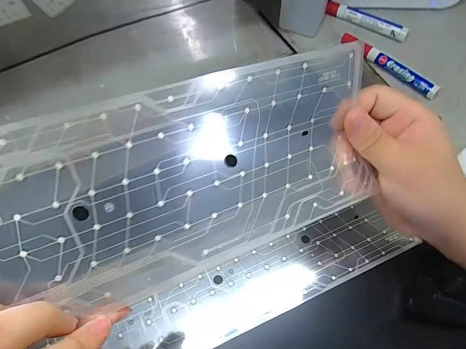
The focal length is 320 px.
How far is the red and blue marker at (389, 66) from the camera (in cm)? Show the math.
Edges: (343, 34), (436, 94)
Physical size across the view ≈ 13.9 cm
Apparent size = √((436 − 343)² + (94 − 34)²) = 111 px
Distance = focal length × physical size / apparent size = 320 × 13.9 / 111 = 40.1 cm
